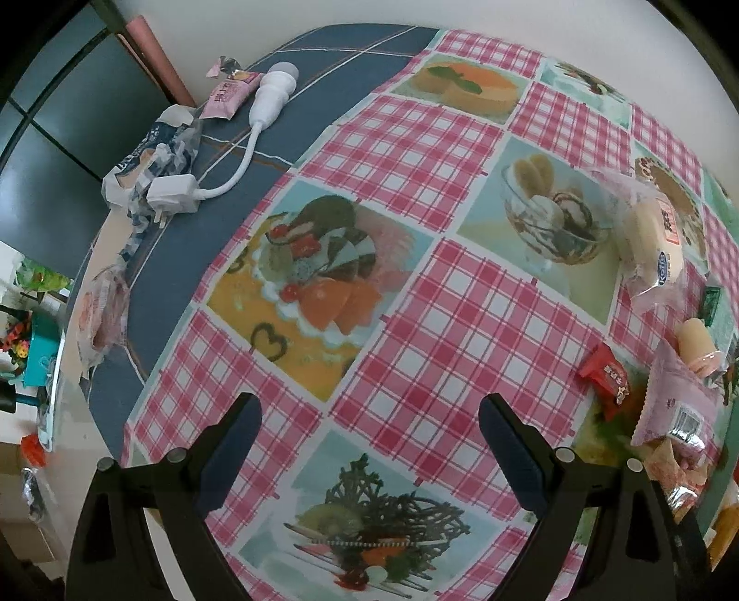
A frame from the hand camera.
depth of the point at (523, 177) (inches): 6.5
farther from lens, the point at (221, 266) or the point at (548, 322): point at (221, 266)
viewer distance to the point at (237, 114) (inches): 9.7
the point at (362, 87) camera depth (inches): 8.7
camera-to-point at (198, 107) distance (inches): 11.2
